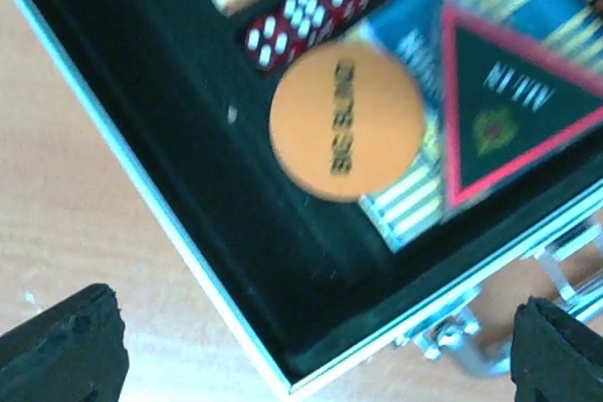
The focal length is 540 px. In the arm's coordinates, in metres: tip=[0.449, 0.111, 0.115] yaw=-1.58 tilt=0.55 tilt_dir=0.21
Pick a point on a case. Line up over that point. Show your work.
Case: at (311, 290)
Where the gripper would land: (357, 242)
Gap right in the image ≈ -0.017 m
Gap up in the image ≈ -0.018 m
Image right, in the arm's axes = (cos(yaw), sin(yaw)) = (cos(-1.58), sin(-1.58)) = (-0.009, -1.000)
Image up, in the arm's axes = (-sin(yaw), cos(yaw)) = (1.000, -0.009)
Move = gap right × image right + gap up × image up = -0.017 × (-0.009, -1.000) + (-0.018) × (1.000, -0.009) = (-0.018, 0.017) m
New position = tip + move = (0.449, 0.111) + (-0.018, 0.017) = (0.431, 0.128) m
Distance to move = √((-0.018)² + 0.017²) = 0.025 m
Lined up already (within 0.02 m)? 0.025 ≥ 0.02, so no
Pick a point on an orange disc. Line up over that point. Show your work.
Orange disc: at (347, 111)
Where the gripper would land: (357, 242)
Gap right in the image ≈ -0.001 m
Gap up in the image ≈ 0.043 m
Image right, in the arm's axes = (cos(yaw), sin(yaw)) = (cos(-1.58), sin(-1.58)) = (-0.009, -1.000)
Image up, in the arm's axes = (-sin(yaw), cos(yaw)) = (1.000, -0.009)
Move = gap right × image right + gap up × image up = -0.001 × (-0.009, -1.000) + 0.043 × (1.000, -0.009) = (0.043, 0.001) m
New position = tip + move = (0.449, 0.111) + (0.043, 0.001) = (0.492, 0.112) m
Distance to move = √(0.043² + 0.001²) = 0.043 m
Lined up already (within 0.02 m)? 0.043 ≥ 0.02, so no
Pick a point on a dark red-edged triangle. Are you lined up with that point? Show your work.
Dark red-edged triangle: at (498, 135)
Where the gripper would land: (357, 242)
Gap right in the image ≈ 0.043 m
Gap up in the image ≈ 0.034 m
Image right, in the arm's axes = (cos(yaw), sin(yaw)) = (cos(-1.58), sin(-1.58)) = (-0.009, -1.000)
Image up, in the arm's axes = (-sin(yaw), cos(yaw)) = (1.000, -0.009)
Move = gap right × image right + gap up × image up = 0.043 × (-0.009, -1.000) + 0.034 × (1.000, -0.009) = (0.034, -0.043) m
New position = tip + move = (0.449, 0.111) + (0.034, -0.043) = (0.483, 0.068) m
Distance to move = √(0.034² + (-0.043)²) = 0.055 m
Lined up (within 0.02 m)? 0.055 ≥ 0.02, so no
